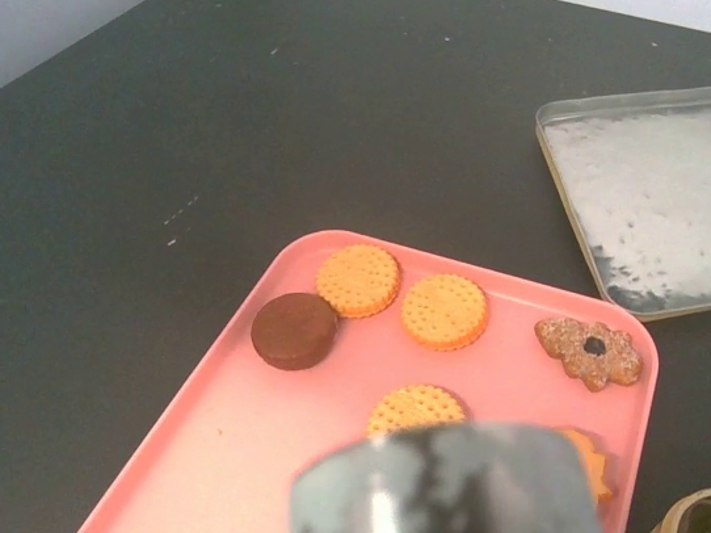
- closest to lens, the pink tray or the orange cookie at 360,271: The pink tray
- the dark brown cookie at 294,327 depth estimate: 298 mm
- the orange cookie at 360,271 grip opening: 46 mm
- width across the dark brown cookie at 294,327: 46 mm
